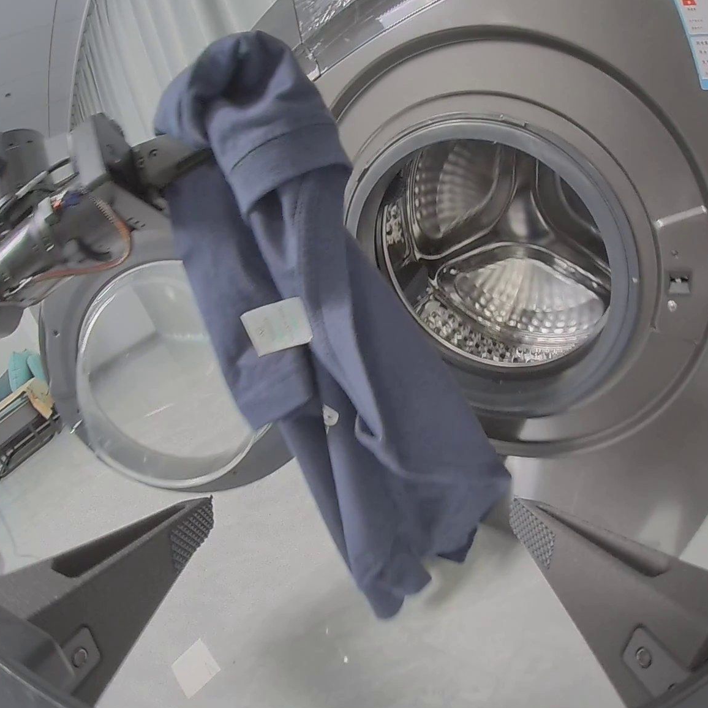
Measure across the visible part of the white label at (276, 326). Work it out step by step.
Real size ~ 2.8 cm
Opposite edges: (270, 304), (283, 349)
Size in the image = sqrt((283 - 270)**2 + (349 - 304)**2) = 47 px
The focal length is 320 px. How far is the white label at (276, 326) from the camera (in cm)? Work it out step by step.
Depth = focal length * real size / size in the image = 320 * 2.8 / 47 = 19.1 cm
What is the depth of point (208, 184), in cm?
17.1
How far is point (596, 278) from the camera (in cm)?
45.9
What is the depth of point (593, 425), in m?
0.28
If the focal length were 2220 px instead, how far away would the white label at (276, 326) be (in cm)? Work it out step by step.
Depth = focal length * real size / size in the image = 2220 * 2.8 / 47 = 132.3 cm
